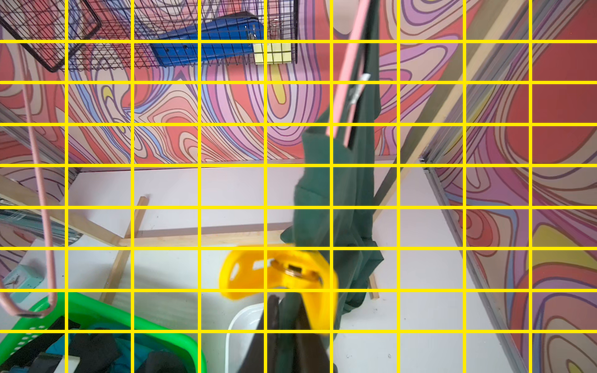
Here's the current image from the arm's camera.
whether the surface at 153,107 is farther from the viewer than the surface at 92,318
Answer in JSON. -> {"result": true}
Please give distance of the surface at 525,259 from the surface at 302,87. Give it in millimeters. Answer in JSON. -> {"result_mm": 565}
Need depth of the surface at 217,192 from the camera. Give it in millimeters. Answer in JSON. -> {"result_mm": 625}
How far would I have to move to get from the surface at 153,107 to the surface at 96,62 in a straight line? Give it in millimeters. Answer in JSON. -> {"result_mm": 131}
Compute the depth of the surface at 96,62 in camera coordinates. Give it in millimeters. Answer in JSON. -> {"result_mm": 475}
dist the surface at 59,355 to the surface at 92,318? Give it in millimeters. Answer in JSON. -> {"result_mm": 189}
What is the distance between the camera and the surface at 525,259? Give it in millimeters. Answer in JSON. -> {"result_mm": 396}
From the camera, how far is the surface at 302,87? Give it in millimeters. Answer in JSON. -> {"result_mm": 521}
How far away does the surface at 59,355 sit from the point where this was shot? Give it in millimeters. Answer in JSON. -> {"result_mm": 278}
